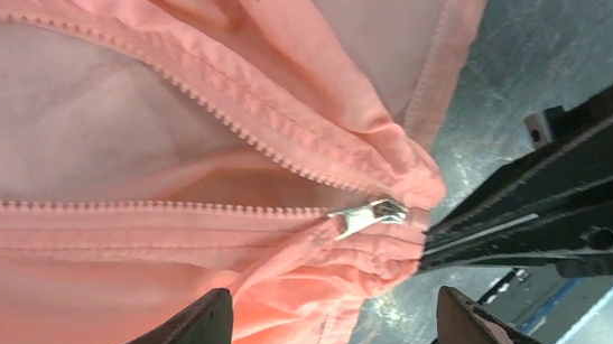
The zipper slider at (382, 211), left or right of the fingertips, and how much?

Roughly 0.7 inches to the right.

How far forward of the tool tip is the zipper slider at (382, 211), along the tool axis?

The zipper slider at (382, 211): 1.7 inches.

